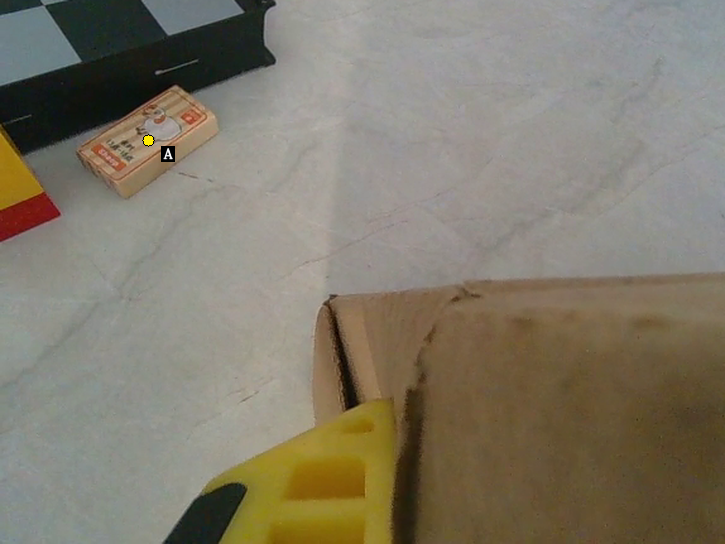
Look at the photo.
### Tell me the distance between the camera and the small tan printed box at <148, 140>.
23.7 centimetres

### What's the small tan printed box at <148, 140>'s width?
3.2 centimetres

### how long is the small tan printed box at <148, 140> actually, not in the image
6.0 centimetres

